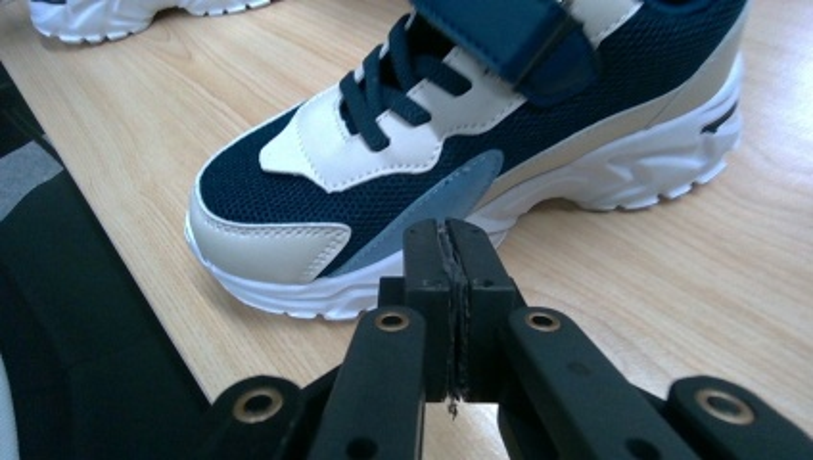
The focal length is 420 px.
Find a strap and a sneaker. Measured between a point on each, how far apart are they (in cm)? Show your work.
Strap: pixel (524, 37), depth ≈ 10.2 cm
Sneaker: pixel (530, 102), depth ≈ 11.9 cm
Difference across the image ≈ 1.3 cm
Depth difference = 11.9 - 10.2 = 1.7 cm
Distance = √(difference across the image² + depth difference²) = √(1.3² + 1.7²) = 2.1 cm
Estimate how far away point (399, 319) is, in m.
0.072
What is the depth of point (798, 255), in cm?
15.0
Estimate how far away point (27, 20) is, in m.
0.358
